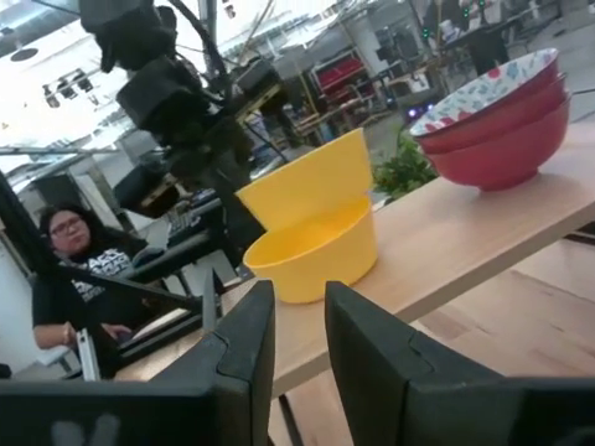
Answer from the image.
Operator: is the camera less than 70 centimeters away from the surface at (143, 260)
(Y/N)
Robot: N
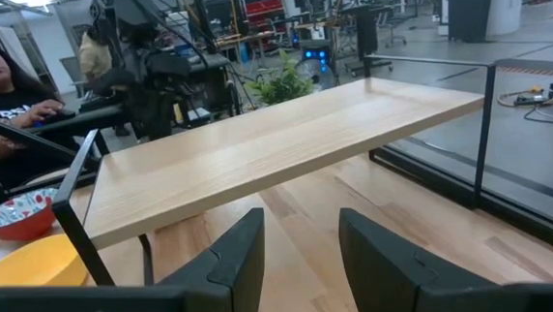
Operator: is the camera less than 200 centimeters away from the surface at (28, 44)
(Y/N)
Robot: N
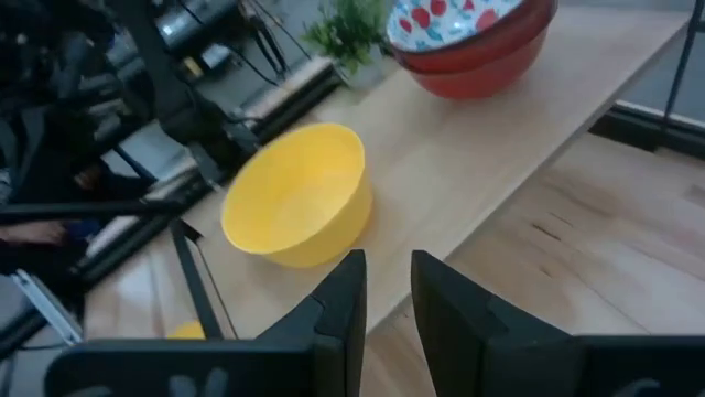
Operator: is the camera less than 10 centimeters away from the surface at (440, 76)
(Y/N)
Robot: N
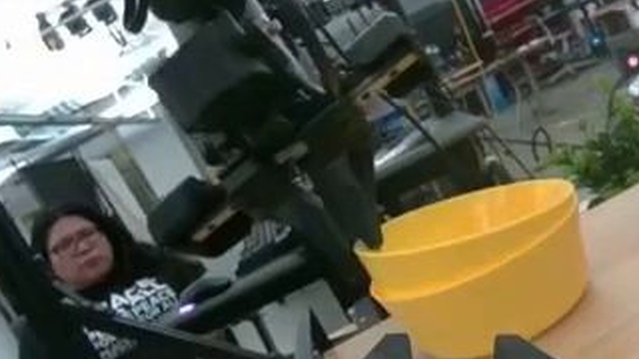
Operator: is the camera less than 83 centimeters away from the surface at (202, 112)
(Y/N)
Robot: Y
